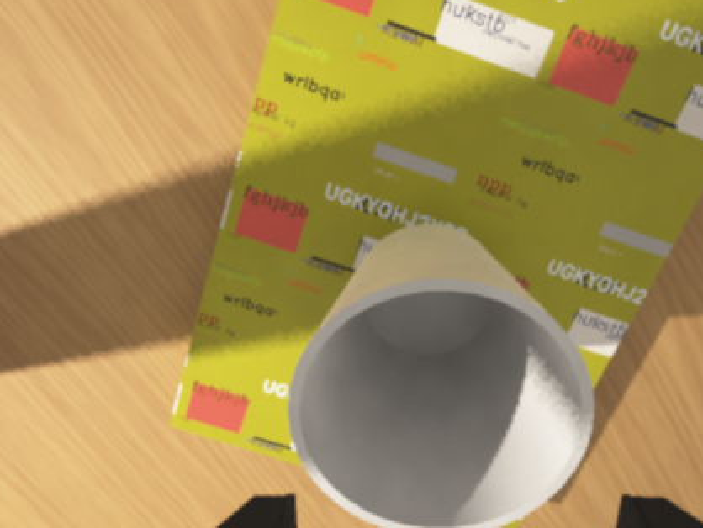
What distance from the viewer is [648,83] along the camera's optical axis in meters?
0.195

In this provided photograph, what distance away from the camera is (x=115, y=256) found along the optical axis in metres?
0.250

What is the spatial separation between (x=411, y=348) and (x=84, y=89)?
0.154 metres

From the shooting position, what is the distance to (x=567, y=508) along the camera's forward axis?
0.912 ft

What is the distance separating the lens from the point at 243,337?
241 millimetres

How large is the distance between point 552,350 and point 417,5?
0.115 metres

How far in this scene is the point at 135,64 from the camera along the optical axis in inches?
8.72

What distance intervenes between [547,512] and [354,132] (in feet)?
0.647

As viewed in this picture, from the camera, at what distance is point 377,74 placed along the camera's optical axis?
0.659 feet

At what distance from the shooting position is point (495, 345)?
0.213 metres

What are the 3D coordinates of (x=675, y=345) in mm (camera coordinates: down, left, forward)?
(33, -133, 244)

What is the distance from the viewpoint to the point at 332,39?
19.8cm

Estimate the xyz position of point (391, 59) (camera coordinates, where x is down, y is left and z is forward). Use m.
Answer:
(-0.067, -0.013, 0.199)
